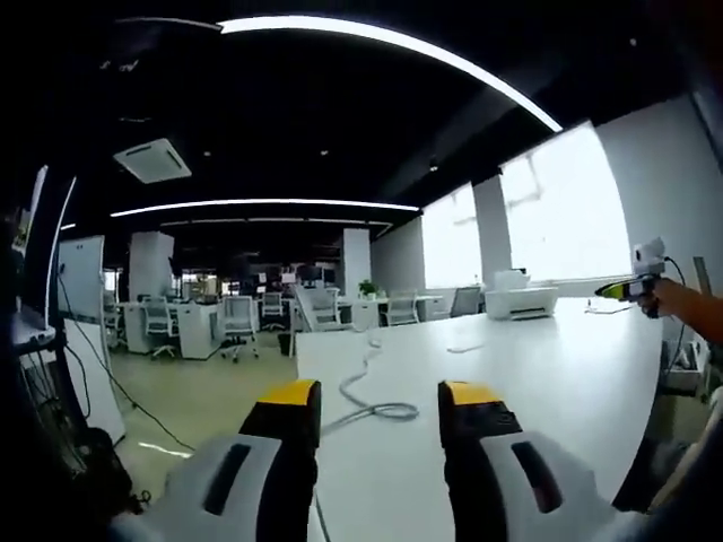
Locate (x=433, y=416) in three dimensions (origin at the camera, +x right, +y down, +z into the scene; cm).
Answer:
(9.0, 22.5, 31.6)

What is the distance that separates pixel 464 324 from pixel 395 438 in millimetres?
991

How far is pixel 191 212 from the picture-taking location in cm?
398.3

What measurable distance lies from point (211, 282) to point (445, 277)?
16.964ft

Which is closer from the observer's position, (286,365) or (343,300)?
(286,365)

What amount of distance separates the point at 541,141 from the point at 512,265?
1.807 meters

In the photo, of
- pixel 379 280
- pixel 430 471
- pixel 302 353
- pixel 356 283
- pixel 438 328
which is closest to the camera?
pixel 430 471

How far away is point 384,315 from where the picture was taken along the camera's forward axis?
3.661 m

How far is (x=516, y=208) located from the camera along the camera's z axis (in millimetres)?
2843

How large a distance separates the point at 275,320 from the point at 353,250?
2.607 metres

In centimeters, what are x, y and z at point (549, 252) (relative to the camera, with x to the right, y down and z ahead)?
(217.9, -25.7, 238.8)

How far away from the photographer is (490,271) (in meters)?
3.342

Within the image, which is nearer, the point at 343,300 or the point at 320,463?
the point at 320,463

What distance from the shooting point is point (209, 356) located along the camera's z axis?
268.0 centimetres

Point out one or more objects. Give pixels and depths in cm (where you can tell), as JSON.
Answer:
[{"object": "white table", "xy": [531, 373], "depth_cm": 40.6}, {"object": "grey cable", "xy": [372, 410]}]

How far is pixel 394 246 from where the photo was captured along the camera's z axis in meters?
6.288

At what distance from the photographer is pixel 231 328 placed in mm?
2852

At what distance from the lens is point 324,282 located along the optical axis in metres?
5.884
